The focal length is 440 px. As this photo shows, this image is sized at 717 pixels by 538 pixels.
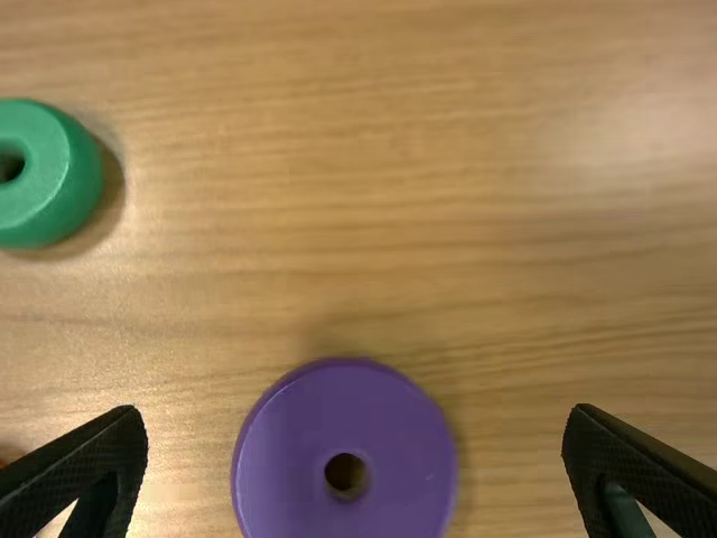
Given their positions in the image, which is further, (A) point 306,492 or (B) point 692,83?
(B) point 692,83

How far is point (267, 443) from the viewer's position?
0.143 metres

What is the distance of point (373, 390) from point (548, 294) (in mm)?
86

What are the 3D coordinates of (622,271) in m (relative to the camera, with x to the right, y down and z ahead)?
(0.115, 0.000, 0.183)

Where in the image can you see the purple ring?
(387, 471)

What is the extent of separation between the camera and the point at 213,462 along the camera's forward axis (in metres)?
0.161

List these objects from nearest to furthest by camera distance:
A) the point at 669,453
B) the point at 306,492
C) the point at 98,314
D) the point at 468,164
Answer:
1. the point at 669,453
2. the point at 306,492
3. the point at 98,314
4. the point at 468,164

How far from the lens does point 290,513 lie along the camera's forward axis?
0.139m

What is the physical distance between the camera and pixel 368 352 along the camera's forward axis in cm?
17.1

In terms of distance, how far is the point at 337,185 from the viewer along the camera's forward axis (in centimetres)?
18.4

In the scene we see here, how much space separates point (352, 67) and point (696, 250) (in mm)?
171

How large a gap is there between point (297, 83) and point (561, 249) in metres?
0.135

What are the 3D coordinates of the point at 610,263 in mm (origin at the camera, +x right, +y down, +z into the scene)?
(110, -3, 184)

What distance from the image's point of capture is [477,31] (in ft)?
0.662

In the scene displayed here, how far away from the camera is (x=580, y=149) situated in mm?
193

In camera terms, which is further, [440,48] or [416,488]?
[440,48]

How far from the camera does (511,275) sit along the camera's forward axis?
0.592 feet
